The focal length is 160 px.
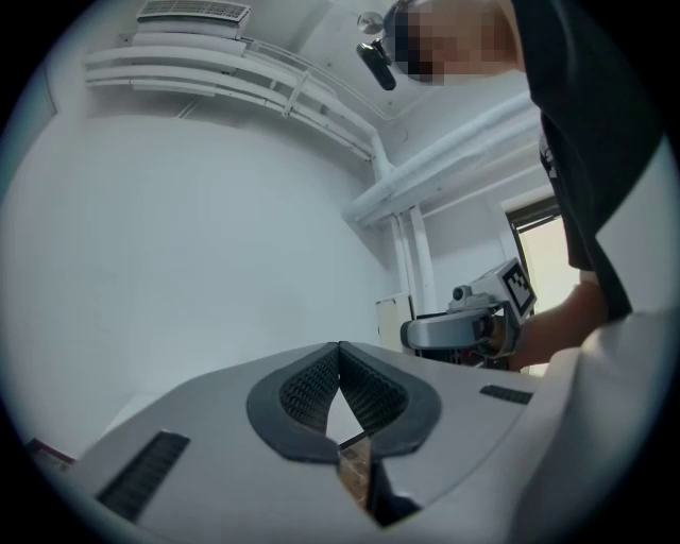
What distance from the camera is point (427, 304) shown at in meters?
1.035

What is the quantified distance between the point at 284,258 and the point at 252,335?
49.7 cm

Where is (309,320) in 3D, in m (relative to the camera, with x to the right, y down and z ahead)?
(-0.196, 0.323, 1.005)

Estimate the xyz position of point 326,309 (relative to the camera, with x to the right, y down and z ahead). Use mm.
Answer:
(-92, 274, 1099)

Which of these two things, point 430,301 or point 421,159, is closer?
point 421,159

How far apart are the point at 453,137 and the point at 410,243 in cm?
82.2

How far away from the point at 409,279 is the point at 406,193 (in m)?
0.656

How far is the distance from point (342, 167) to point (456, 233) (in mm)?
1312

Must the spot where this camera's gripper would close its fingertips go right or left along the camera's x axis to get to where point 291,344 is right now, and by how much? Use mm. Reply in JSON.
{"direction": "left", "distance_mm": 298}

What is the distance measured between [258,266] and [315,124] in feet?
4.177

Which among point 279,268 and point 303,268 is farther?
point 303,268

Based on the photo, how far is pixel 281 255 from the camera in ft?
3.238

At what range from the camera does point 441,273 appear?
1.163m

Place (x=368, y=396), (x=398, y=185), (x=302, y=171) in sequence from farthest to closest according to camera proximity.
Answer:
(x=302, y=171) > (x=398, y=185) > (x=368, y=396)

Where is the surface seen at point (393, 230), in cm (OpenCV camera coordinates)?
(46.4, -35.2, 132.2)

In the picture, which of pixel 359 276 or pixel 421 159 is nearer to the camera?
pixel 421 159

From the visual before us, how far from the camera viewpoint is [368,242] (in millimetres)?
1536

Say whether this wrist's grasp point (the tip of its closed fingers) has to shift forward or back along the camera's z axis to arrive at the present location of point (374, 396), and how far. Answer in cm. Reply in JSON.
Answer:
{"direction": "back", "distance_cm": 4.0}

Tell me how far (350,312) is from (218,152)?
155.7 cm

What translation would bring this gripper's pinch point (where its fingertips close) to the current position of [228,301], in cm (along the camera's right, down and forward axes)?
(-59.6, 10.9, 63.5)

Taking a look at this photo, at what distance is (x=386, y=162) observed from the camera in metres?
1.065

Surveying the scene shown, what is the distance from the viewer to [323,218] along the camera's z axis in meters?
1.269

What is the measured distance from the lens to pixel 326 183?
1381 mm

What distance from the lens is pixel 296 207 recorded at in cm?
113.7

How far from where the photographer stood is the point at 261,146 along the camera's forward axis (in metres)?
1.047

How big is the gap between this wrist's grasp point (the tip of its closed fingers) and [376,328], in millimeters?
1361

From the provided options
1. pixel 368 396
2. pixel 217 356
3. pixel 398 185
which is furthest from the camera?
pixel 398 185
